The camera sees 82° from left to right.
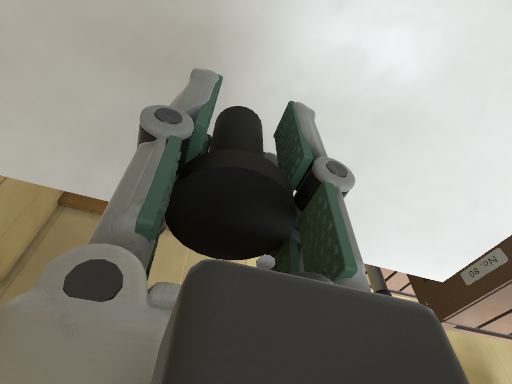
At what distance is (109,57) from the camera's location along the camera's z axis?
0.195m

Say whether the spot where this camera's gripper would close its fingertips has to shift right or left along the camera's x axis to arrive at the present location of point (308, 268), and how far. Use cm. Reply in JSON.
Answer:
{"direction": "right", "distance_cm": 2.4}

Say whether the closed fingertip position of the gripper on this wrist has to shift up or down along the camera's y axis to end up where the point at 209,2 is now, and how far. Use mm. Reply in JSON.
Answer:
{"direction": "up", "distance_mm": 95}

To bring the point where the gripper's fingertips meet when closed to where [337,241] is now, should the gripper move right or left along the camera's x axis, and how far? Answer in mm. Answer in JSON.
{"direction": "right", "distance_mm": 29}

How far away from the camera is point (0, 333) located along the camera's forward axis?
0.037 m

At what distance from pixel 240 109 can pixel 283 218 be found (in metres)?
0.069

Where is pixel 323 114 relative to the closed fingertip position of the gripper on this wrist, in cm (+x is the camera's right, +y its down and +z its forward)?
(5.9, -4.1, 8.6)

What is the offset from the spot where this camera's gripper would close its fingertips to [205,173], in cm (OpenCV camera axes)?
(-0.8, 1.2, -4.1)

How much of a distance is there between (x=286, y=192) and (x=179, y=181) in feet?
0.117

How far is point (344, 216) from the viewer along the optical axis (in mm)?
85

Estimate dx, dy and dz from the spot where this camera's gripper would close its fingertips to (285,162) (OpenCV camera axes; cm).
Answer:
(2.0, 0.6, -1.7)

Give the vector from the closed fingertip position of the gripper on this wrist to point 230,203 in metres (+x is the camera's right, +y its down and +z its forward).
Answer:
(-0.001, 0.022, -0.033)

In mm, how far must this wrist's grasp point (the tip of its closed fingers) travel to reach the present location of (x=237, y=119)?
18

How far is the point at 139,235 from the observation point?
6.2cm

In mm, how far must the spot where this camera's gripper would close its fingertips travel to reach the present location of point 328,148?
127

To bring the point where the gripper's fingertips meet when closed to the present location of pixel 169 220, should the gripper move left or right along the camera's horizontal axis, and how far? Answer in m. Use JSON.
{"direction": "left", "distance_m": 0.024}

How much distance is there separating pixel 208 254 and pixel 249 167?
0.046 m

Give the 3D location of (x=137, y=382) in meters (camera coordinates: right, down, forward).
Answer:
(-0.015, 0.024, 0.038)

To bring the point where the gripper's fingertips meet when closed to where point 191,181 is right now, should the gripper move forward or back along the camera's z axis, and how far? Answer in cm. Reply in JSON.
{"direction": "back", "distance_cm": 3.9}

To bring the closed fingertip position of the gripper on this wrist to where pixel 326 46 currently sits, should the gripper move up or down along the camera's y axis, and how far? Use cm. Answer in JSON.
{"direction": "up", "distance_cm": 7.7}
